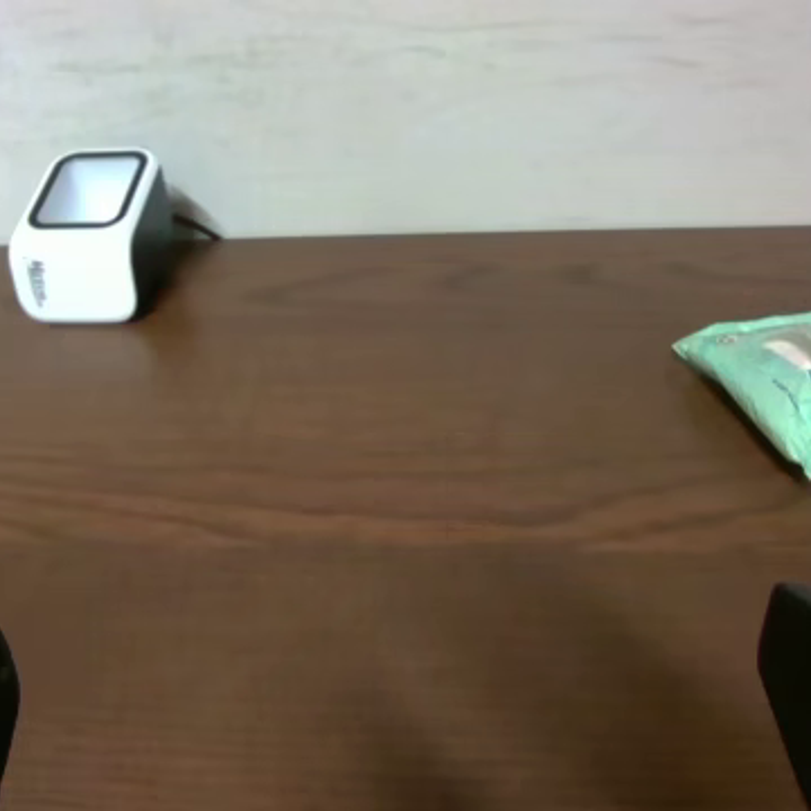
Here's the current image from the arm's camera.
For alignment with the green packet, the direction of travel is right.
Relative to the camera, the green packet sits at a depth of 34.7cm.
